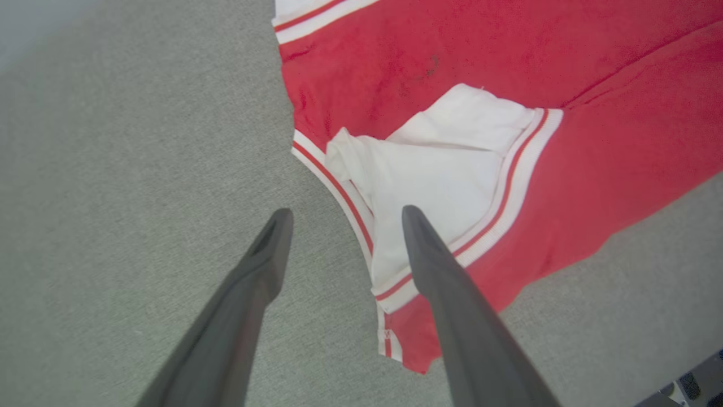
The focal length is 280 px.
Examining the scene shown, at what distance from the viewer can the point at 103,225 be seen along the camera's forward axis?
0.197 meters

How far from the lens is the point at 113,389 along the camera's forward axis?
0.189 metres

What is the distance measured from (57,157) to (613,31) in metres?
0.436

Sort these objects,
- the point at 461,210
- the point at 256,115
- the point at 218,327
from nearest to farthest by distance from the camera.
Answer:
the point at 218,327 → the point at 461,210 → the point at 256,115

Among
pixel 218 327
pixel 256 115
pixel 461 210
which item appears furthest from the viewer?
pixel 256 115

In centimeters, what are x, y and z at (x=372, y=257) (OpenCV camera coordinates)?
(0.7, 4.0, 17.9)

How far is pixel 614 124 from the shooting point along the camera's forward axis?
0.185 metres

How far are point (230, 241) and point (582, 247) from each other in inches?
9.38

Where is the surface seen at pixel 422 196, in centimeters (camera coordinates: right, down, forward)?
(3.9, 0.1, 17.8)

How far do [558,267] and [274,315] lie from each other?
7.57 inches

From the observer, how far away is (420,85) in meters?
0.193

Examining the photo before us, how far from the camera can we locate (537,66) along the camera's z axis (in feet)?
0.624

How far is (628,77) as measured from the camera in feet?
0.616

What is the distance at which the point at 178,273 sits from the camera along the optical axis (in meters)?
0.191

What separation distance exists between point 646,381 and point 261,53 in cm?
37.3

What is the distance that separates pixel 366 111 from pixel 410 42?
60mm

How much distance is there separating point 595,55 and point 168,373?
0.281 metres

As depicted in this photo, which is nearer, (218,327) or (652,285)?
(218,327)

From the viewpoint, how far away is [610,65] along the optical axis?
188 millimetres

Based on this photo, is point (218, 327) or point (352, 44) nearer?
point (218, 327)

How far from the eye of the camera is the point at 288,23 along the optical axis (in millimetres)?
200

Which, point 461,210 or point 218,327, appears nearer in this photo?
point 218,327

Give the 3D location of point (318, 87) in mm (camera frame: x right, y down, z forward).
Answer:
(-30, -75, 193)
